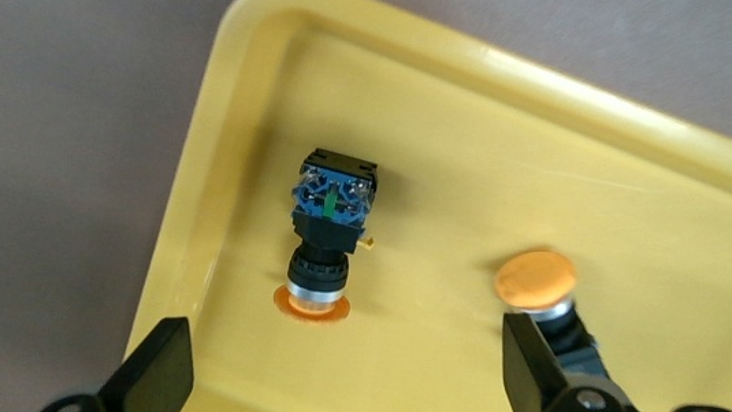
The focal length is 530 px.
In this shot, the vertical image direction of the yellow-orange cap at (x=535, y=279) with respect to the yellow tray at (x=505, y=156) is down.
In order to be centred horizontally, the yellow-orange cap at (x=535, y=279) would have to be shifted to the left.
